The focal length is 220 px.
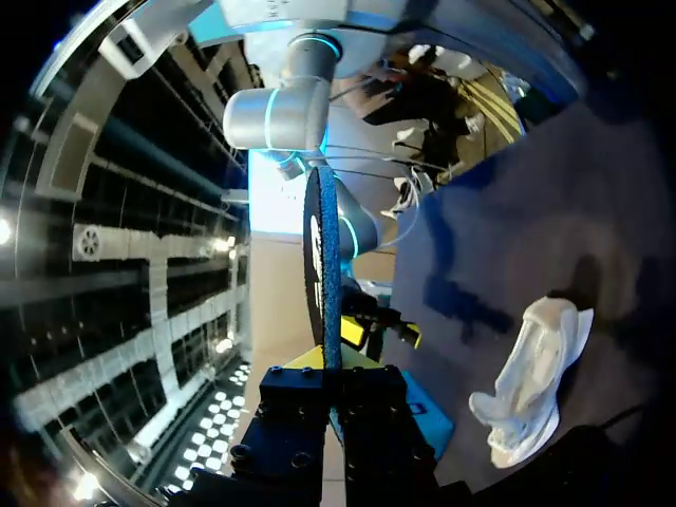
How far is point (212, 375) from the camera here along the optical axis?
262.18 inches

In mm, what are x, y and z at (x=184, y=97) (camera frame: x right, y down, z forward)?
(-4664, -4949, 4280)

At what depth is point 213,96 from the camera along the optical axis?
220.55 inches

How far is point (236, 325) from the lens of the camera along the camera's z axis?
875.4 cm

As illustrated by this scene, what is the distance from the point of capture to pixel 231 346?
27.134 ft

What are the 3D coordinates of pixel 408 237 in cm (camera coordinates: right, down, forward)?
(30.3, -9.1, 90.4)

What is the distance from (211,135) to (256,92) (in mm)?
8504

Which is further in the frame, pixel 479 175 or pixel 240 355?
pixel 240 355

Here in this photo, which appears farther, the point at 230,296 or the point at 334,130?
the point at 230,296

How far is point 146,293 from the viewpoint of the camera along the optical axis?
409.3cm

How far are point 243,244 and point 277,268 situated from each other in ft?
24.539

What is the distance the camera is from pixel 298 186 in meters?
1.838

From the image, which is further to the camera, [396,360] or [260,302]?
[260,302]

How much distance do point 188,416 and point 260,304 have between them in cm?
618.3

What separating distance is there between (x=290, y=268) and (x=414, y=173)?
1549 mm

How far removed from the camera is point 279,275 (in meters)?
2.357

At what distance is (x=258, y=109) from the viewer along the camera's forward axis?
0.286m

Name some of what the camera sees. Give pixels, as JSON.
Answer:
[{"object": "shoe", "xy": [533, 381]}, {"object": "insole", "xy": [322, 265]}]
